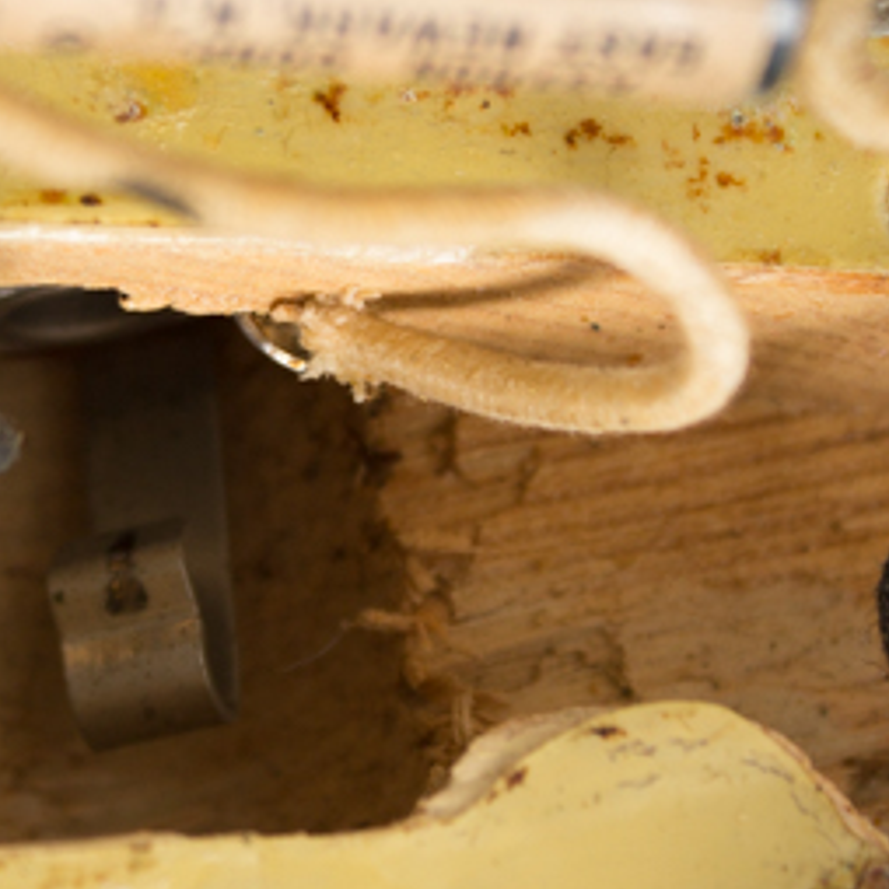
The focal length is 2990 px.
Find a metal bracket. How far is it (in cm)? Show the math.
Pixel: (148, 547)
Edge pixels: (141, 740), (162, 330)
Span in pixels = √((162 − 141)² + (740 − 330)²) = 411 px
Real span ≈ 2.3 cm
Distance from the camera = focal length × real span ÷ span in pixels = 2990 × 2.3 ÷ 411 = 16.7 cm
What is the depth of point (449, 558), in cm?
16.9
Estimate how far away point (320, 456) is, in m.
0.178
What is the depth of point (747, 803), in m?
0.130
